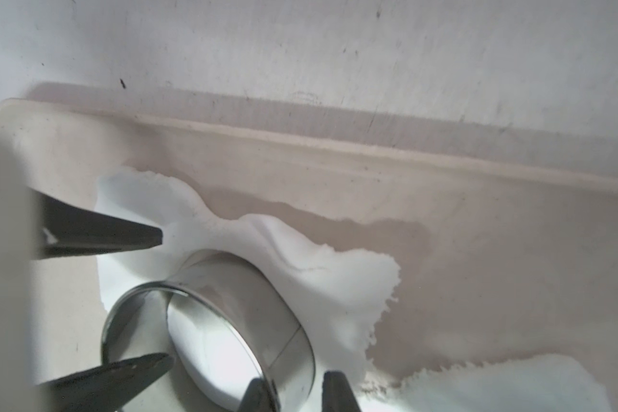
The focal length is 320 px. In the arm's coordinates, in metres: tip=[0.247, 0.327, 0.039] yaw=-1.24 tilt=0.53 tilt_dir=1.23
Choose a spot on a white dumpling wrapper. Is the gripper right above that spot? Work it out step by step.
White dumpling wrapper: pixel (216, 362)
Spot straight below the gripper: (282, 383)
Offset right in the image: about -0.038 m
Offset up in the image: about -0.020 m (measured parallel to the ground, though from here the point appears above the landing spot)
Image right, in the arm's axes = (cos(yaw), sin(yaw)) = (cos(-1.24), sin(-1.24)) = (0.325, -0.946)
Image up, in the arm's axes = (-sin(yaw), cos(yaw)) = (0.946, 0.325)
Move = offset right * image right + offset up * image up = -0.038 * (0.325, -0.946) + (-0.020) * (0.946, 0.325) = (-0.031, 0.029) m
Target = tip + move = (0.247, 0.327) + (-0.031, 0.029) = (0.216, 0.356) m
Distance to move = sqrt((-0.031)^2 + 0.029^2) = 0.042 m
Lined up (within 0.02 m)? 0.042 >= 0.02, so no
